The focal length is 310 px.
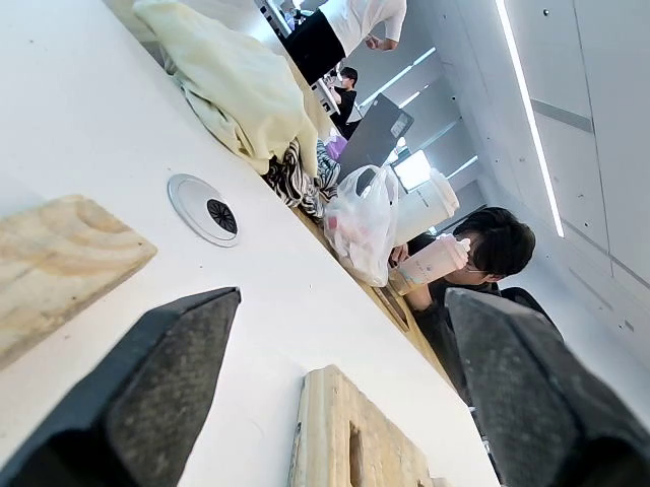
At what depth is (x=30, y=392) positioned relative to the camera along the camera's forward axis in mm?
98

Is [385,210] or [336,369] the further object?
[385,210]

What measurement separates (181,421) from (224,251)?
6.87 inches

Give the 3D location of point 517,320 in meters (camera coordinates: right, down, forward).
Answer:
(0.040, 0.012, 0.067)

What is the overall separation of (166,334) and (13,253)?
0.257 ft

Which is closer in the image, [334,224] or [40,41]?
[40,41]

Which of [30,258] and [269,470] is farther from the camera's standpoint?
[269,470]

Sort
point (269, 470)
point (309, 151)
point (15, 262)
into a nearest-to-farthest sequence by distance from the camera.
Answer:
point (15, 262) < point (269, 470) < point (309, 151)

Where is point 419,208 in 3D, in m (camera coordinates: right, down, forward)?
(0.170, -0.114, 0.606)

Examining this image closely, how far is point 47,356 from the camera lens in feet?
0.349

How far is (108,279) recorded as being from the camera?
4.75 inches

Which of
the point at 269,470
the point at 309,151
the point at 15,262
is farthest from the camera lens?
the point at 309,151

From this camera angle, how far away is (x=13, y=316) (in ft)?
0.296

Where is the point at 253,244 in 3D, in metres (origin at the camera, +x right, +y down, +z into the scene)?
(-0.070, -0.020, 0.269)

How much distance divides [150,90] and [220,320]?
0.263 m

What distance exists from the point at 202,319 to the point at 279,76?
0.352m

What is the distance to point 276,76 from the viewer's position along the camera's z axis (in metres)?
0.341

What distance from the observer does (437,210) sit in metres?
0.599

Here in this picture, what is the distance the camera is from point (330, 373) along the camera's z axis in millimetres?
211

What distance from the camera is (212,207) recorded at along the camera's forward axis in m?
0.242

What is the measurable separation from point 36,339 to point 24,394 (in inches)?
0.79

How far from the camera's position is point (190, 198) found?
225 millimetres

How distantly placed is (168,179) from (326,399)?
0.184 meters
